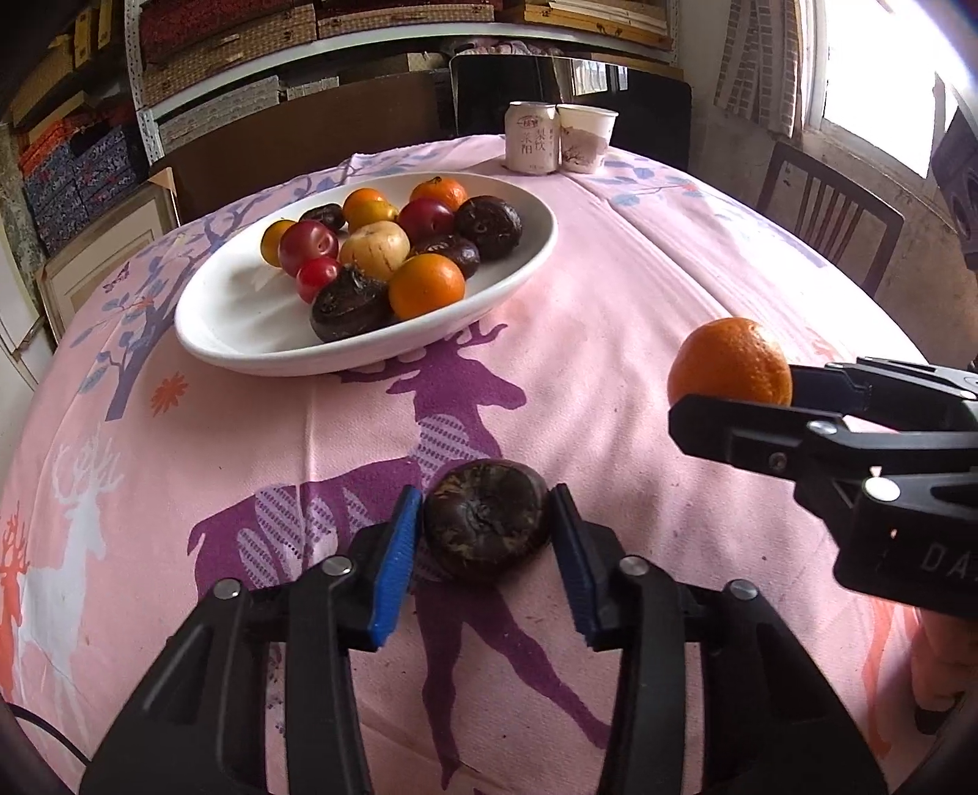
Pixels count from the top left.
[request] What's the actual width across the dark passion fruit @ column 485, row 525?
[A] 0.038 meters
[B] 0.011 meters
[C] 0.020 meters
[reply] A
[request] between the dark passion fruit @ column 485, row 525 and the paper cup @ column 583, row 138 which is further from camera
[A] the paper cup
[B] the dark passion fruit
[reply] A
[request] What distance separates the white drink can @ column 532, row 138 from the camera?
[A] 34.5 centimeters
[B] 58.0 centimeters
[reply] A
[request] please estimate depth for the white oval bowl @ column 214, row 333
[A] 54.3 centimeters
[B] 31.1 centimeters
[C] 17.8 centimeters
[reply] C
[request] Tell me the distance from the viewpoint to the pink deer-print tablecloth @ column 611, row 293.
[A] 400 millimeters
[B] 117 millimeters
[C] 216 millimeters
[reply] C
